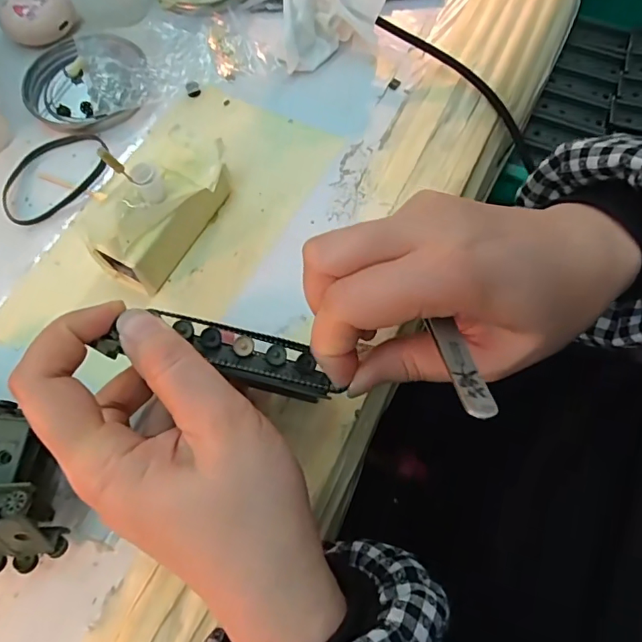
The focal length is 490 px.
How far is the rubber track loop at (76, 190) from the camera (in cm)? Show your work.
Opposite edges: (3, 212), (102, 141)
Physical size ~ 7.3 cm
Apparent size = sqrt((102 - 3)**2 + (212 - 141)**2) = 122 px
Distance from the camera = focal length * physical size / apparent size = 490 * 7.3 / 122 = 29.3 cm
